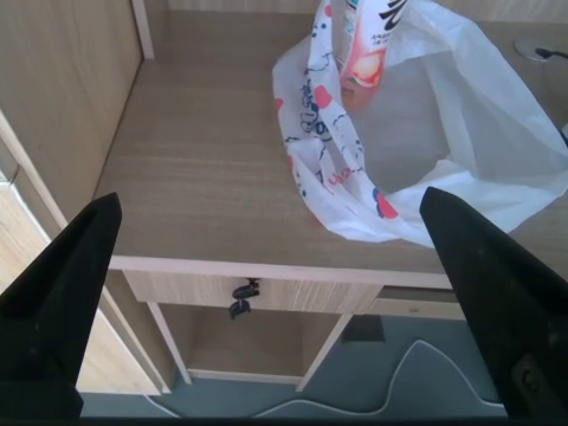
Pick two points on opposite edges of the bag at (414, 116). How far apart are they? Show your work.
Physical span ≈ 26.2 cm
Opposite edges: (301, 195), (502, 56)
Apparent span = √((502 − 301)² + (195 − 56)²) = 244 px
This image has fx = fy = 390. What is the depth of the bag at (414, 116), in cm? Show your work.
Distance = focal length × physical span / apparent span = 390 × 26.2 / 244 = 41.9 cm
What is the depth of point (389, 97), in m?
0.49
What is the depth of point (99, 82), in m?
0.41
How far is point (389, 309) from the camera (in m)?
0.48
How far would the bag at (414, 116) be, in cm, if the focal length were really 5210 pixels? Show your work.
Distance = focal length × physical span / apparent span = 5210 × 26.2 / 244 = 559.4 cm
